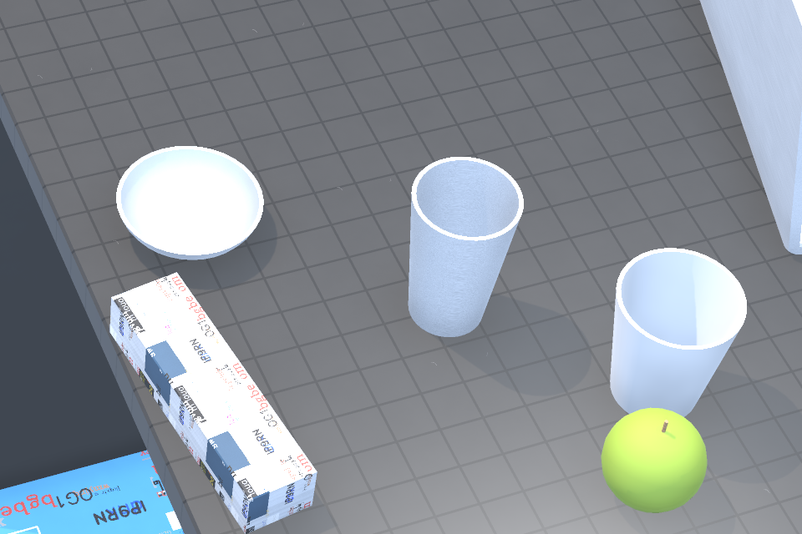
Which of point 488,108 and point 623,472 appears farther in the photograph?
point 488,108

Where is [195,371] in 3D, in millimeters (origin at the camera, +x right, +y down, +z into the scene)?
(-131, 67, 1616)

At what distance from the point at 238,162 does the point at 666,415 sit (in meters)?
0.357

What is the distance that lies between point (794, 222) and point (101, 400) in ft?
3.510

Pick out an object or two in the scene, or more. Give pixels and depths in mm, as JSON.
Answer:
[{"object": "bowl", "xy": [190, 202], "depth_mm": 1755}]

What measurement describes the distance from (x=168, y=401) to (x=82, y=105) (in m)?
0.285

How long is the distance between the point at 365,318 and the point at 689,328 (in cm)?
21.7

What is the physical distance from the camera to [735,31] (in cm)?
184.2

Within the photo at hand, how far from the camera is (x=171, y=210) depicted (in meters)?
1.748

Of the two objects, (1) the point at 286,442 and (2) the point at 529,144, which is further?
(2) the point at 529,144

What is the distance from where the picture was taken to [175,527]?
268.1 centimetres

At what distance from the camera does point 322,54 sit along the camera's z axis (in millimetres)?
1871

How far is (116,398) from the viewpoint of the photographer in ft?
8.693

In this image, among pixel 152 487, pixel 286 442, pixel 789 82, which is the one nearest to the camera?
pixel 286 442

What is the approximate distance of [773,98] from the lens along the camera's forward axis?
69.04 inches

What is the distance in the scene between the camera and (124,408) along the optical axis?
2669mm

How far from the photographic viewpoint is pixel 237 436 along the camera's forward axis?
158.7cm

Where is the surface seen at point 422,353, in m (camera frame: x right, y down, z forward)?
(0.014, 0.058, 1.696)
